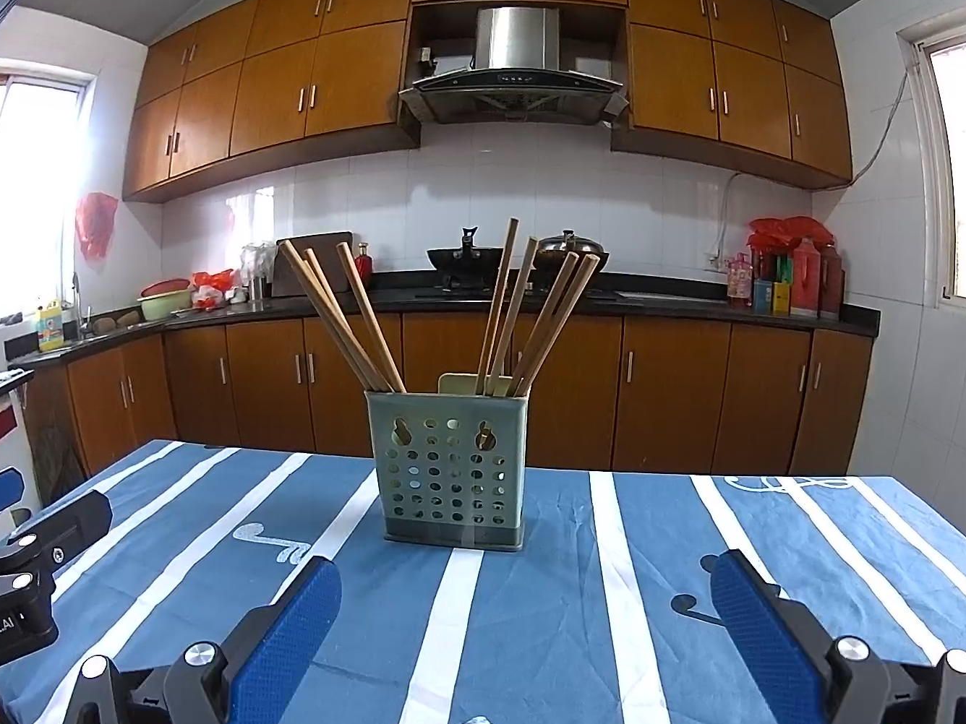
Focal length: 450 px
From the image, the width of the green perforated utensil holder is estimated at 129mm.
In the comparison between the chopstick located at (505, 332) and the green perforated utensil holder, the closer to the camera is the chopstick.
